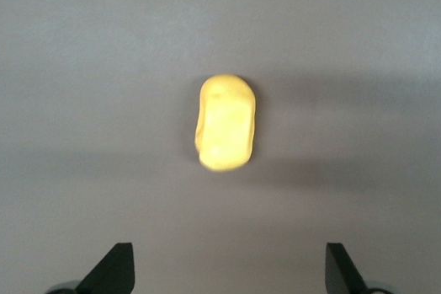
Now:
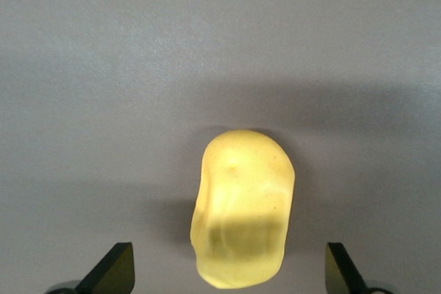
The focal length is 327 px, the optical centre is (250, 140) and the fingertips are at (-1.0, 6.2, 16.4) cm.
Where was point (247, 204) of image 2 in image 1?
[226, 114]
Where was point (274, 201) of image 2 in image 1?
[241, 111]
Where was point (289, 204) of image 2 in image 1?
[251, 113]
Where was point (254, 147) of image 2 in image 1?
[229, 81]
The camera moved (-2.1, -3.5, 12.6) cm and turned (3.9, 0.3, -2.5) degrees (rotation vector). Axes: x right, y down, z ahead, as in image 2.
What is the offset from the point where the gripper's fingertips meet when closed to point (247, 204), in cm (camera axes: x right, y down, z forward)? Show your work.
Same point in image 1: (226, 114)
Lens distortion: small
Without the rotation = (226, 114) rotated by (-3.9, -0.3, 2.5) degrees = (225, 135)
Parallax in y = 135 - 204 = -69 px
Pixels from centre = 135 - 140 = -5 px
Depth = (focal length * move down - pixels from centre * move ahead) / parallax = (327 * (-3.5) - (-5) * 12.6) / (-69) = (-1144.5 - (-63)) / (-69) = -1081.5 / (-69) = 15.7 cm
Right of the camera = (x - centre x) * depth / focal length = (247 - 250) * 15.7 / 327 = -0.1 cm
Down from the camera = (y - centre y) * depth / focal length = (204 - 140) * 15.7 / 327 = 3.1 cm
Offset = (right, down, depth) - fingertips = (-0.1, 3.1, 15.7) - (-1.0, 6.2, 16.4) = (0.9, -3.1, -0.7) cm
Between the fingers? no
